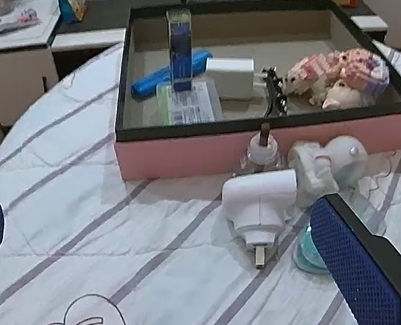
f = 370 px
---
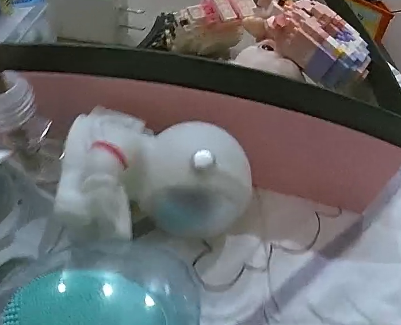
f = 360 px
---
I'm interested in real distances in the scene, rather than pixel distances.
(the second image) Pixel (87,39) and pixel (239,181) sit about 15.4 cm from each other.
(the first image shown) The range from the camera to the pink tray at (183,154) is 30.6 cm.
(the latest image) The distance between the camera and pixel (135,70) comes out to 12.6 cm.
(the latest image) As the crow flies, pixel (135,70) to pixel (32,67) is 4.1 cm.
